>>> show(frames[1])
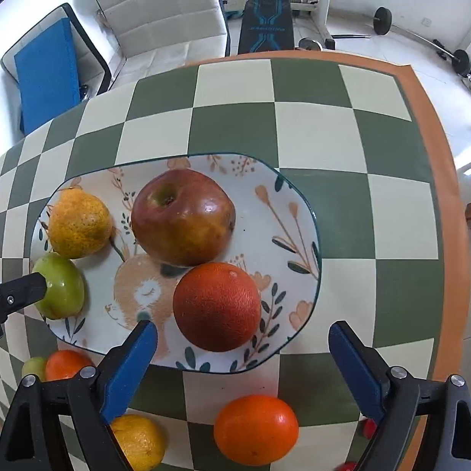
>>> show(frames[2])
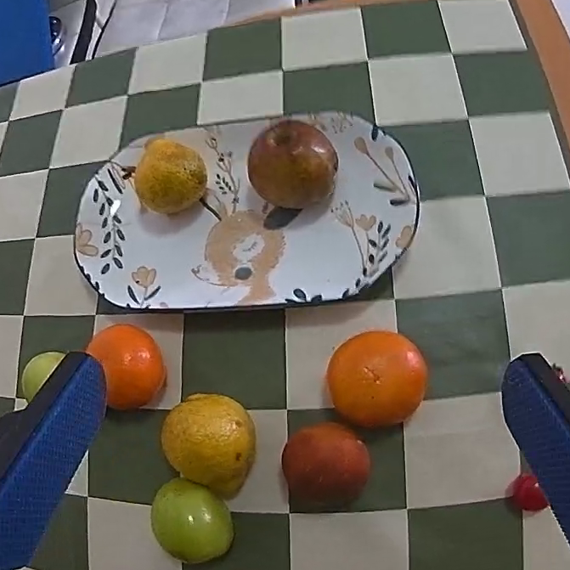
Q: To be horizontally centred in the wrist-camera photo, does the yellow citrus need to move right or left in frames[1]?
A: right
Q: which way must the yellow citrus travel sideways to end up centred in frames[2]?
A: right
